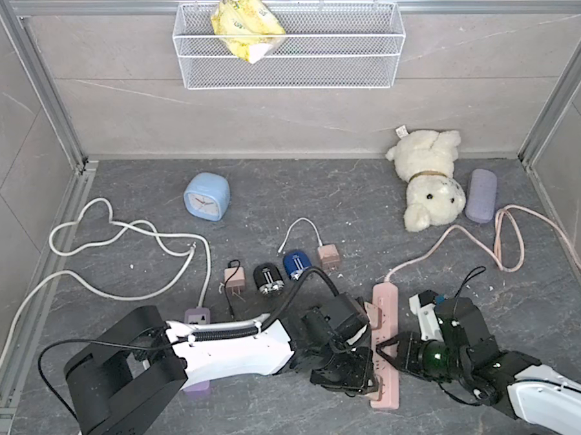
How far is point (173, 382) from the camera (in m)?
0.448
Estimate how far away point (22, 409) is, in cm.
84.2
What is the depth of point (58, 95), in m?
1.117
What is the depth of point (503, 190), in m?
1.168
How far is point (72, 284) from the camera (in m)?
0.993
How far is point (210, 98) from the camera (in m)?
1.129
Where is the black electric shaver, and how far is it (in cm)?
(269, 280), 96.5 cm
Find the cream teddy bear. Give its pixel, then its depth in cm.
(434, 194), 105.1 cm
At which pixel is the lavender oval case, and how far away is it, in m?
(481, 205), 1.096 m
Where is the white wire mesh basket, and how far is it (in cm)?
(353, 42), 91.9 cm
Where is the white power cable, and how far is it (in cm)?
(161, 237), 106.4 cm
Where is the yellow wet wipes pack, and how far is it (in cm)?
(242, 17), 88.2 cm
